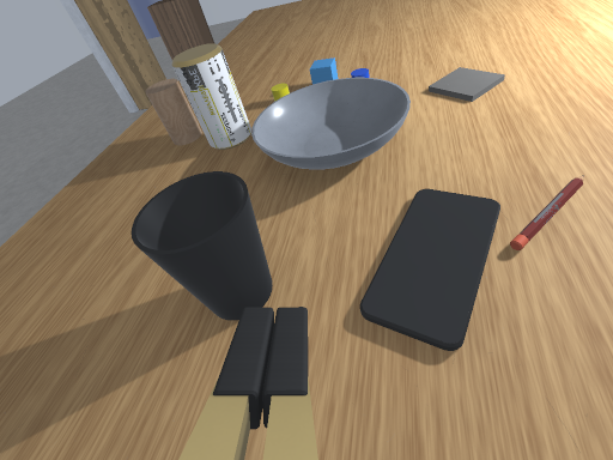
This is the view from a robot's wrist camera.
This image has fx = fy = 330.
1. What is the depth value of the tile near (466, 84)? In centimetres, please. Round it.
around 44 cm
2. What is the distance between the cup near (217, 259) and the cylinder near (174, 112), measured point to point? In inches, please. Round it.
around 14 in
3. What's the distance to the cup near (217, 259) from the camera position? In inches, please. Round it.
around 8 in
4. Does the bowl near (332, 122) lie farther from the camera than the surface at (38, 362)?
yes
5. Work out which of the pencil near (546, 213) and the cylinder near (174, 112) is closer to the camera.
the pencil
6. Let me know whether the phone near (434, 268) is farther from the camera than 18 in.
no
